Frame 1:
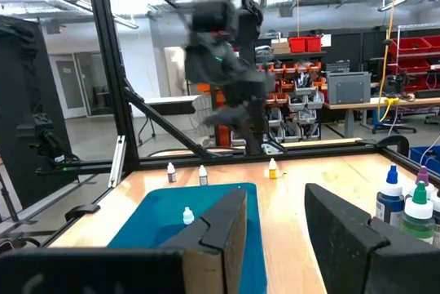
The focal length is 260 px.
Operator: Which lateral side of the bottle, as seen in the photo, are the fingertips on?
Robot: Left
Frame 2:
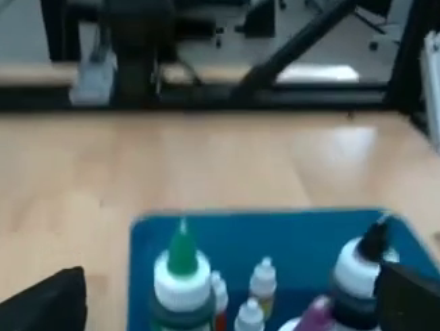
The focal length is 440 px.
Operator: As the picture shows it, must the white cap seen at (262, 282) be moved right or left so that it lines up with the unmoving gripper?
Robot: Left
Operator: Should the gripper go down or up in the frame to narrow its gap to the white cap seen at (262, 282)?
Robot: Down
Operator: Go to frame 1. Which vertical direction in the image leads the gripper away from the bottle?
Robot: Up
